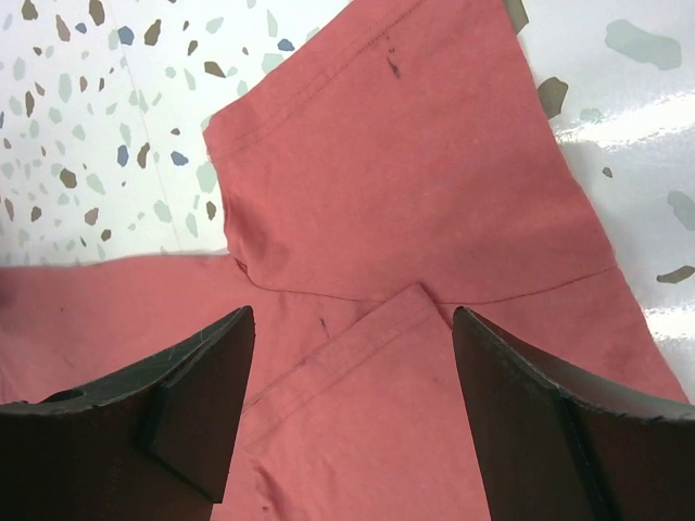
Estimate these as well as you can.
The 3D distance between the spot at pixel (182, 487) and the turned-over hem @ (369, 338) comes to 0.173 m.
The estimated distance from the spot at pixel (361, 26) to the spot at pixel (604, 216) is 0.152 m.
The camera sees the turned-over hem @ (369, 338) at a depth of 0.256 m.
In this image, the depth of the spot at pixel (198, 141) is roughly 0.280 m.
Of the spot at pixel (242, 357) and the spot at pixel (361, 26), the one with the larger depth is the spot at pixel (361, 26).
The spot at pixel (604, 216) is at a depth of 0.192 m.
